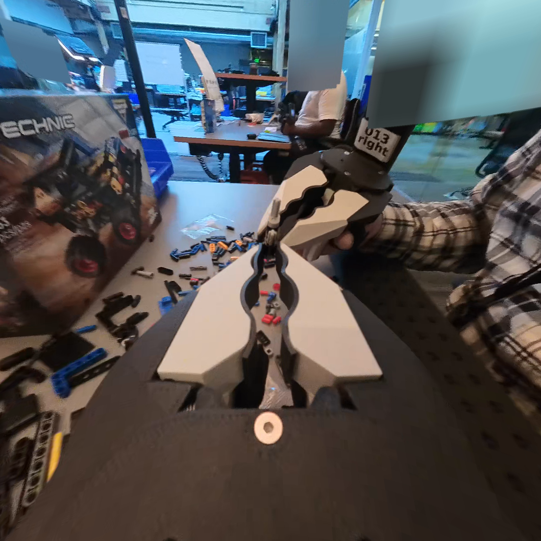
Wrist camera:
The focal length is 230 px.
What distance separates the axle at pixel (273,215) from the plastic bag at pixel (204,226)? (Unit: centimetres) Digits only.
30.6
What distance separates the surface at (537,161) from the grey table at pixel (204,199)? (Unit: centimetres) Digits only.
52.1
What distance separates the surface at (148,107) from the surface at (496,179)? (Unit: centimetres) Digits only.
154.5
